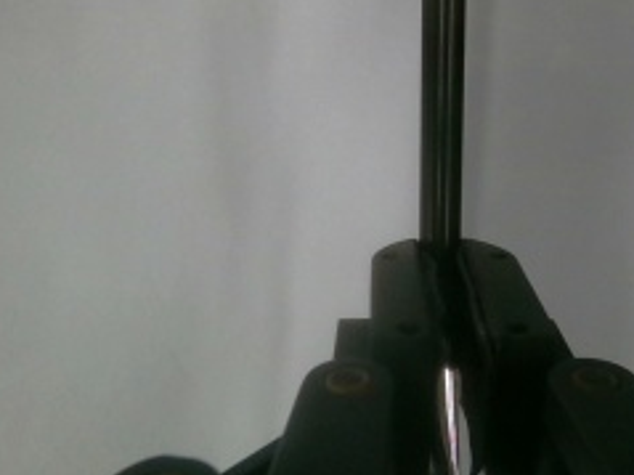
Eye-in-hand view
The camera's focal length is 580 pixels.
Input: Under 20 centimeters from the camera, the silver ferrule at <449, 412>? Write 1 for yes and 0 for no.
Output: 1
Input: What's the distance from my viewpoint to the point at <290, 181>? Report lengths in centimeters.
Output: I'd estimate 17.2 centimeters.
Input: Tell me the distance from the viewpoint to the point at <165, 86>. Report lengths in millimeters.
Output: Maybe 175 millimeters.
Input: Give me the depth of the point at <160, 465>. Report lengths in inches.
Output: That's 2.5 inches.
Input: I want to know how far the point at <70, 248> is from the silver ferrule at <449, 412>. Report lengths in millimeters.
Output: approx 130 millimeters
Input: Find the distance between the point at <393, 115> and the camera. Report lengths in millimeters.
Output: It's about 171 millimeters away.
